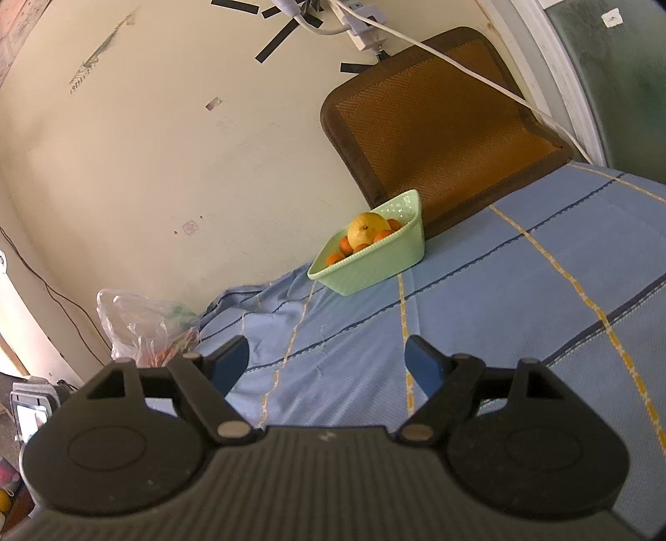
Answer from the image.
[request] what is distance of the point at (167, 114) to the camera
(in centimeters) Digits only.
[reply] 51.1
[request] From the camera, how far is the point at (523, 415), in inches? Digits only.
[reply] 2.1
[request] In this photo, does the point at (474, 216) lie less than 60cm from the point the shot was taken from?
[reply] yes
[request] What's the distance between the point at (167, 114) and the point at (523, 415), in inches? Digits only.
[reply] 26.8
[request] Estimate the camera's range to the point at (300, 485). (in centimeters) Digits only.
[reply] 4.2
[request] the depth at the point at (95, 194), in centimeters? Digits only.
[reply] 58.7
